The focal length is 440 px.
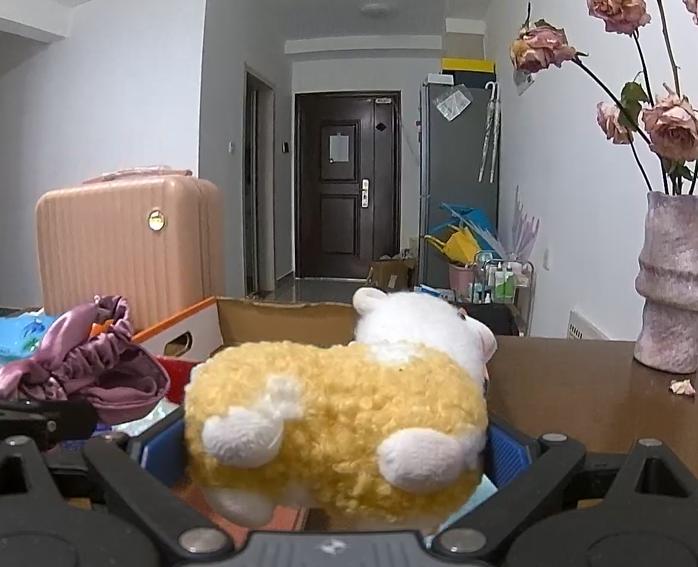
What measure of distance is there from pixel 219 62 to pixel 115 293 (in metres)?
2.83

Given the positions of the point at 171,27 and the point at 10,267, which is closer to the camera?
the point at 171,27

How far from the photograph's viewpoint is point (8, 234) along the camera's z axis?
3.04 metres

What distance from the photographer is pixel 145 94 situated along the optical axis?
2658mm

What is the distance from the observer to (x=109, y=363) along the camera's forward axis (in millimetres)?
197

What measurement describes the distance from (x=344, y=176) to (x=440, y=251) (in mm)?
2306

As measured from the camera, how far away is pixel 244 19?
3133 mm

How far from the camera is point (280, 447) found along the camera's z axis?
0.337ft

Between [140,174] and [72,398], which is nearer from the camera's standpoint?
[72,398]

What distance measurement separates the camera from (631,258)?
1016 mm

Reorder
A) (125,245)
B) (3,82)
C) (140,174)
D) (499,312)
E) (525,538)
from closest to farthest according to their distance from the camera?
(525,538) < (125,245) < (140,174) < (499,312) < (3,82)

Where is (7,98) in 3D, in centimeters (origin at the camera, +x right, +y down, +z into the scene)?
(-299.8, -170.1, 279.9)

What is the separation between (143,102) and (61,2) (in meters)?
1.38

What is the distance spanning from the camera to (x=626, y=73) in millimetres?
947

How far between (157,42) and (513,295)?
280.1 cm

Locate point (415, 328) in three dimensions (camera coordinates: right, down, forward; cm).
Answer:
(2.3, 1.5, 15.0)

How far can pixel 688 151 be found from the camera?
0.34 metres
